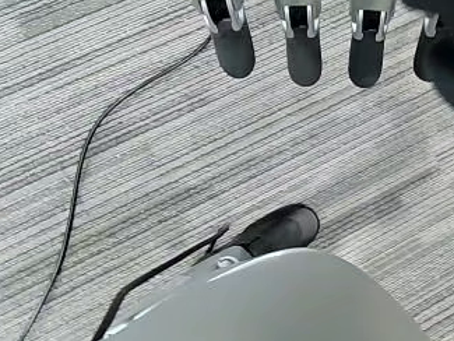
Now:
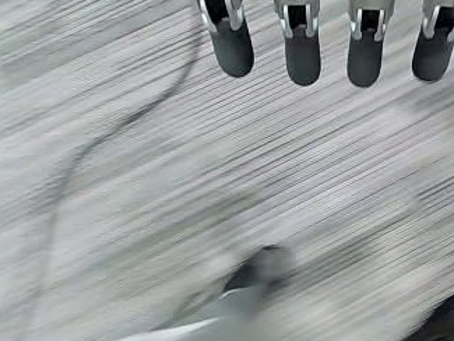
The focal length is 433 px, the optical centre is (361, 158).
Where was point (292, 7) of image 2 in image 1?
on the gripper
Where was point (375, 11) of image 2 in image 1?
on the gripper
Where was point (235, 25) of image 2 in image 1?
on the gripper
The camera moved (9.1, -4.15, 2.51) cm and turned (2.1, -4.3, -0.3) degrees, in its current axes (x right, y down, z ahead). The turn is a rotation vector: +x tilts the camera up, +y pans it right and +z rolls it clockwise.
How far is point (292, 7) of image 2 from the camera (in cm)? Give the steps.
In image 1: it moves with the camera, so can't triangulate
Depth by eye ≈ 16.9 cm
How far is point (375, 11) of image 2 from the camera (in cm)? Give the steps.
In image 1: it moves with the camera, so can't triangulate
Depth by eye ≈ 17.0 cm
